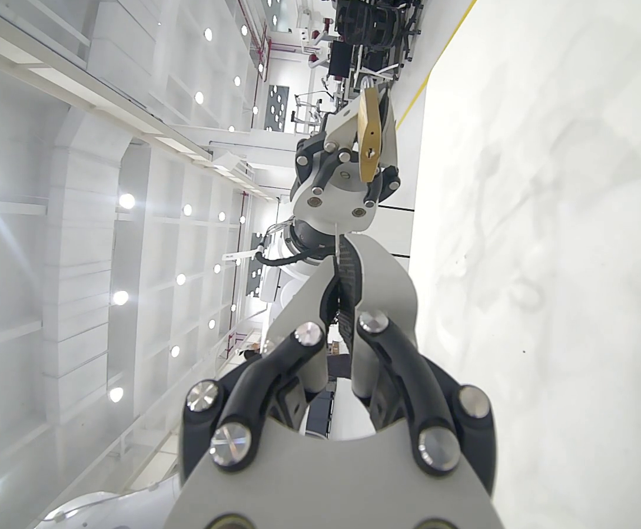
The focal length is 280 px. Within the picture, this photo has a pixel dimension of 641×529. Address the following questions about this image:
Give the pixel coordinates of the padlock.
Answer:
(368, 135)

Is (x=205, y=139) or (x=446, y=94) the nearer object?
(x=446, y=94)

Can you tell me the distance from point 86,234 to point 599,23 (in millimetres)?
4232

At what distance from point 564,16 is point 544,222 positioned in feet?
0.547

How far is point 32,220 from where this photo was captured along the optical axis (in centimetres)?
269.8

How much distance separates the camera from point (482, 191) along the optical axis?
31.2cm

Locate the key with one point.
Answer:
[336,244]

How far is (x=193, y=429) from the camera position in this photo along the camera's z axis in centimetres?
6.4

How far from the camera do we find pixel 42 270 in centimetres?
289.7

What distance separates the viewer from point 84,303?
3.324 meters

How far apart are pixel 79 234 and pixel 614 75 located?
4190 millimetres

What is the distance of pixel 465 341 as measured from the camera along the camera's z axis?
0.324 metres

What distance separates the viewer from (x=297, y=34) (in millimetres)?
5451

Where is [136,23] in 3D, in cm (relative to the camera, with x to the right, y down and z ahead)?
(-228.3, -298.9, 317.4)

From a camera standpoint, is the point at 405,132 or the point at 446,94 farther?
the point at 405,132

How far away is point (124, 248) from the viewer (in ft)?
12.758

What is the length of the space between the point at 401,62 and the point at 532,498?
5112mm

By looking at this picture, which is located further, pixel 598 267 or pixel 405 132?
pixel 405 132

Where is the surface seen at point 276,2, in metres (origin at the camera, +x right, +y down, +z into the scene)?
(-0.865, -5.283, 5.246)
